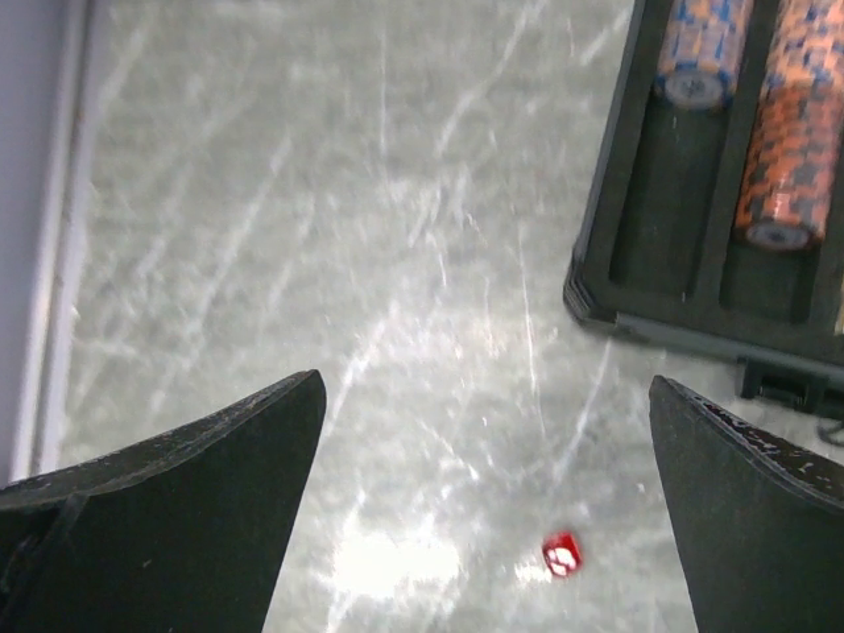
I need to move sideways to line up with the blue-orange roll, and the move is 3.8 inches to the right.
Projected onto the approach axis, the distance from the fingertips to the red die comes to 0.8 inches.
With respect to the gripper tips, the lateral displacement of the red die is 1.4 inches to the right.
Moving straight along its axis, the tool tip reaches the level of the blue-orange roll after 7.5 inches.
